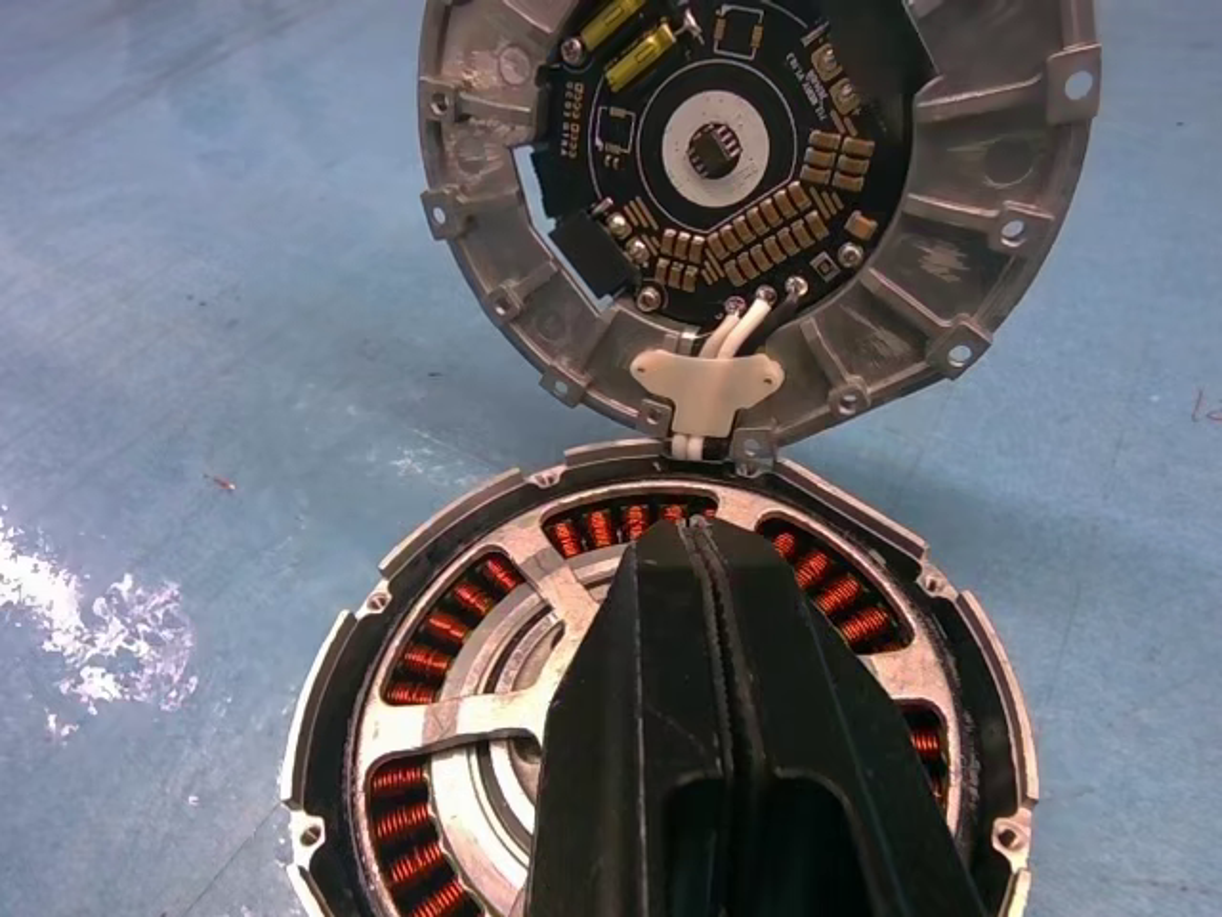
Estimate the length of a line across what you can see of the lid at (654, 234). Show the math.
Actual span: about 9.1 cm
Edges: (434, 234), (1054, 234)
Apparent span = 1054 - 434 = 620 px
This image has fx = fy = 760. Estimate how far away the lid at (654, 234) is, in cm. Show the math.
Distance = focal length * actual span / apparent span = 760 * 9.1 / 620 = 11.2 cm
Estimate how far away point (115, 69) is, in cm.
36.8
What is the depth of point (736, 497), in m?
0.117
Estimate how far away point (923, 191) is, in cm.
10.5
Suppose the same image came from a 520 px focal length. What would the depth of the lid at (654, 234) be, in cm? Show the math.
Distance = focal length * actual span / apparent span = 520 * 9.1 / 620 = 7.6 cm
